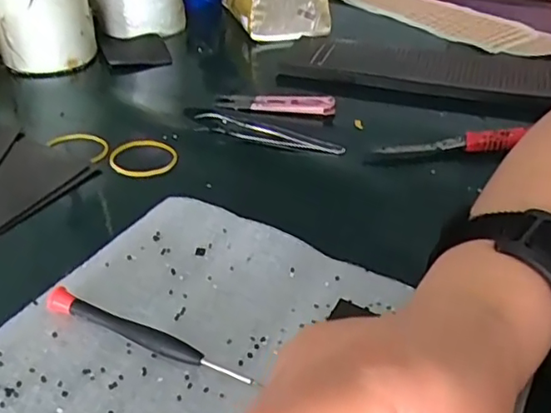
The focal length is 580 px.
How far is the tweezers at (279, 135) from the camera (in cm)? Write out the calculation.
Edges: (193, 116), (344, 153)
True span across the line of sight ≈ 11.6 cm
Apparent span = sqrt((344 - 193)^2 + (153 - 116)^2) = 155 px
Depth = focal length * true span / apparent span = 580 * 11.6 / 155 = 43.4 cm
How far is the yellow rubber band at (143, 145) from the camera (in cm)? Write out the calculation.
Edges: (108, 158), (178, 158)
True span across the line of sight ≈ 5.1 cm
Apparent span = 178 - 108 = 70 px
Depth = focal length * true span / apparent span = 580 * 5.1 / 70 = 42.3 cm
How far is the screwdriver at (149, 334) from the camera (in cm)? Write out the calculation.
Edges: (47, 299), (260, 385)
True span across the line of sight ≈ 10.9 cm
Apparent span = sqrt((260 - 47)^2 + (385 - 299)^2) = 230 px
Depth = focal length * true span / apparent span = 580 * 10.9 / 230 = 27.5 cm
